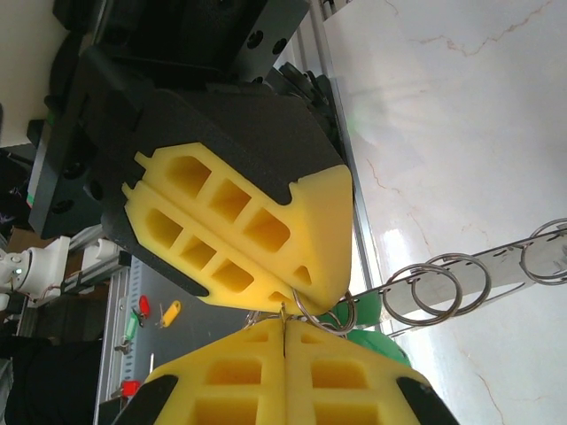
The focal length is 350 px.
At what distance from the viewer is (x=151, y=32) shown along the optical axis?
0.298 feet

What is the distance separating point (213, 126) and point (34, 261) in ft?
3.096

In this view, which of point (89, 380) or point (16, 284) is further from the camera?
point (16, 284)

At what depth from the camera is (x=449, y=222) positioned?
1.084ft

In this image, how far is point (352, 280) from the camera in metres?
0.379

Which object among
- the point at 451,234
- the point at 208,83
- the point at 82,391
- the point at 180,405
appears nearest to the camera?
the point at 180,405

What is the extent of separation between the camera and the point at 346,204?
9.9 cm

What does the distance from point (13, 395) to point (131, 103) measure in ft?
3.235

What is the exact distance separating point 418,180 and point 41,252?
879 millimetres

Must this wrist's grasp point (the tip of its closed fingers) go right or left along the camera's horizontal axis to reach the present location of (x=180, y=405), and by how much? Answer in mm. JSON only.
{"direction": "left", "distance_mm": 18}

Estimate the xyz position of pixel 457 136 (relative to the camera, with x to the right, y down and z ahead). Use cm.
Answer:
(17.8, -7.7, 35.0)

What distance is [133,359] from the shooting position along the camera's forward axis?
59.0cm

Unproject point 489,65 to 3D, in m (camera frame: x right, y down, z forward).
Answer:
(0.211, -0.150, 0.350)

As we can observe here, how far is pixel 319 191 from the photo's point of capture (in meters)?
0.086

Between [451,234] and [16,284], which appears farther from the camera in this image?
[16,284]

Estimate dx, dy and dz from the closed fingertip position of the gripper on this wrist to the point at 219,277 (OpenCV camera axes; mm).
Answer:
(-19, -15, 5)

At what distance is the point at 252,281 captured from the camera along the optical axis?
99mm

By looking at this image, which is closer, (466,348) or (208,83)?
(208,83)

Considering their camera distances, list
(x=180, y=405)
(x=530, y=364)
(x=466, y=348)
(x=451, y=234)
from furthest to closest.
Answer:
(x=451, y=234) → (x=466, y=348) → (x=530, y=364) → (x=180, y=405)

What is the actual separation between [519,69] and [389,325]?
0.907 feet

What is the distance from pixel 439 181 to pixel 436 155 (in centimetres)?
2.9

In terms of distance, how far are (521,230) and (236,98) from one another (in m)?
0.297

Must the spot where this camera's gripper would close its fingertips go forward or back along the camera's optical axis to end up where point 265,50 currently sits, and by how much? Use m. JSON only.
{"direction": "forward", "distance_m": 0.024}

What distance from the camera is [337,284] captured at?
9.5 cm

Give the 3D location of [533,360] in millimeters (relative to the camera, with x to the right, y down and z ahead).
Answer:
(191, 113, 262)

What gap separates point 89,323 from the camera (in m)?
2.290

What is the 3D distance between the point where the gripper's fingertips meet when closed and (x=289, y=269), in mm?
19
